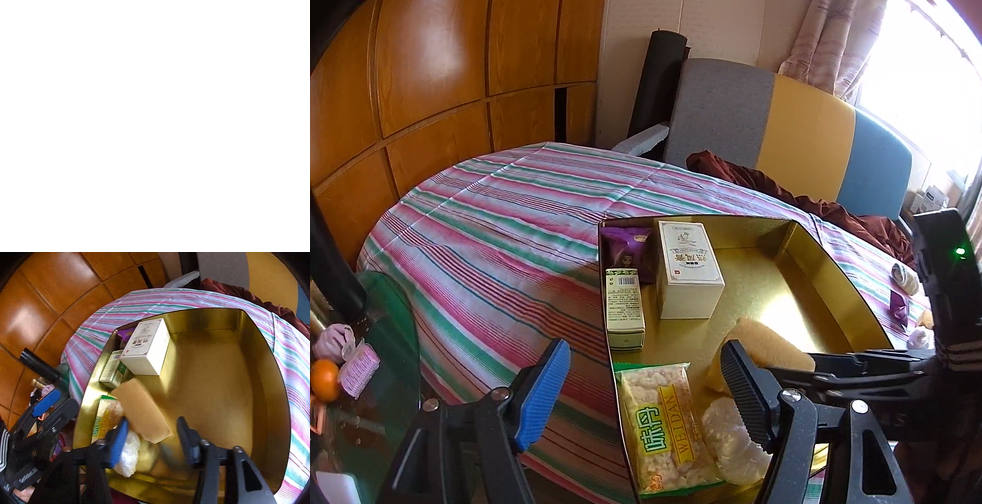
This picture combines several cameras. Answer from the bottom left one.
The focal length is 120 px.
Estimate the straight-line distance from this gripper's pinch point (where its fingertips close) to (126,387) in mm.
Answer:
50

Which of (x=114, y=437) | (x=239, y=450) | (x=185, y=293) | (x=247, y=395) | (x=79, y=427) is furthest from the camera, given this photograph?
(x=185, y=293)

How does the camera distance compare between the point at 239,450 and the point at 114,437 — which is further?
the point at 114,437

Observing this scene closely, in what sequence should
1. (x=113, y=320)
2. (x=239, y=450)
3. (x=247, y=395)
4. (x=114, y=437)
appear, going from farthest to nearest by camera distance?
(x=113, y=320)
(x=247, y=395)
(x=114, y=437)
(x=239, y=450)

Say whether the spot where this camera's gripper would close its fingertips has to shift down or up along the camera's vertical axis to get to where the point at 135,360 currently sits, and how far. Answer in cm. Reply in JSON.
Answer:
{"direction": "up", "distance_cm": 7.6}

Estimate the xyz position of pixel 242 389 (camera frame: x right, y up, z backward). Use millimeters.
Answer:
(130, -4, -136)

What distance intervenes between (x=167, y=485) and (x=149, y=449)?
0.06 metres

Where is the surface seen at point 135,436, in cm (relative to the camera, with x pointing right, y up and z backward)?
(-2.1, -6.1, -13.7)

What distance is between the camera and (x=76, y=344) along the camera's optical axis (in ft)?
1.49

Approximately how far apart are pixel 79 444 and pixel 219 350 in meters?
0.28

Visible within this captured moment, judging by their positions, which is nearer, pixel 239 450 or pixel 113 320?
pixel 239 450

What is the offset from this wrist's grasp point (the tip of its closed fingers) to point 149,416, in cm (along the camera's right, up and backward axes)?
(-0.4, 0.4, 0.0)

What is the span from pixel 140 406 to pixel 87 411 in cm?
10.4

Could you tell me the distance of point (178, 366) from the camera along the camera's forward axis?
7.63 inches

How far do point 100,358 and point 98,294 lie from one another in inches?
29.98

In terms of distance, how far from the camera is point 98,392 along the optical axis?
0.20 meters

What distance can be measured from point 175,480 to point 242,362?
20.4cm

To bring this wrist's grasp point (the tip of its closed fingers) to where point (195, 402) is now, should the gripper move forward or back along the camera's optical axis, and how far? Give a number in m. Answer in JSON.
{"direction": "forward", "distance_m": 0.029}

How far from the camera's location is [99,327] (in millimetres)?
422

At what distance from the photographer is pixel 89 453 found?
0.06 metres

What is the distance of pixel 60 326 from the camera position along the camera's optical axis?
1.672ft

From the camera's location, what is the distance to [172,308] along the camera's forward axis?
28.8cm

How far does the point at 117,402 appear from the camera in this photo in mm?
175

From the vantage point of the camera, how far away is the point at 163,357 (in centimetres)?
20.4

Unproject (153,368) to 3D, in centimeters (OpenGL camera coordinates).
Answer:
(0.1, 2.9, -17.9)

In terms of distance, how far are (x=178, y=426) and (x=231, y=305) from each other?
34.4 cm

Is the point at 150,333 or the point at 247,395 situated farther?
the point at 150,333
